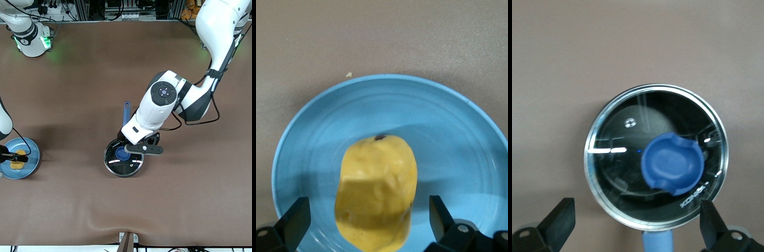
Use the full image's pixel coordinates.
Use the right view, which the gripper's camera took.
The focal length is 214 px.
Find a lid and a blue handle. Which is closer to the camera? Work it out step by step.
Lid: at (616, 156), depth ≈ 30.3 cm
Blue handle: at (658, 245), depth ≈ 25.6 cm
Depths: 25.6 < 30.3
Closer to the camera: blue handle
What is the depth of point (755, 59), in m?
0.37
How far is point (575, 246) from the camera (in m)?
0.31
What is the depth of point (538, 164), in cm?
30.2
